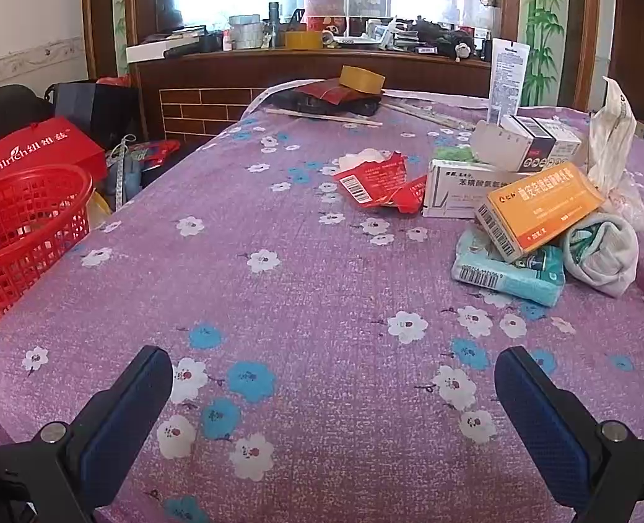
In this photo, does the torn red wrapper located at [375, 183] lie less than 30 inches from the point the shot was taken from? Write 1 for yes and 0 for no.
1
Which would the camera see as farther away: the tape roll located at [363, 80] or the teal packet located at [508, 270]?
The tape roll is the more distant one.
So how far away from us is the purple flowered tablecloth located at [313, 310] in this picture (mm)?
I'd say 220 millimeters.
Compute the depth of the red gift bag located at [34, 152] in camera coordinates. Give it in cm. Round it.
Its depth is about 75 centimeters.
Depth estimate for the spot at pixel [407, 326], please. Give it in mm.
Roughly 208 millimeters from the viewpoint.
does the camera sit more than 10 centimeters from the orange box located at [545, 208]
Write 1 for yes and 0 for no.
1
